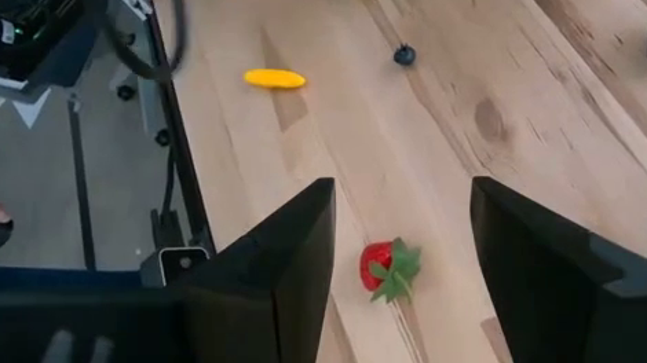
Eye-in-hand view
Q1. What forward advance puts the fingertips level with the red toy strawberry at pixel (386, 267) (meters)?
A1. The red toy strawberry at pixel (386, 267): 0.123 m.

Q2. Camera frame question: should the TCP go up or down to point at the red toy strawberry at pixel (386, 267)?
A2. It has to go down to point at the red toy strawberry at pixel (386, 267).

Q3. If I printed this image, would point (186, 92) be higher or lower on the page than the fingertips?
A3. Point (186, 92) is higher in the image.

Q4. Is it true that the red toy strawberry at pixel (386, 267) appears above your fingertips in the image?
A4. No.

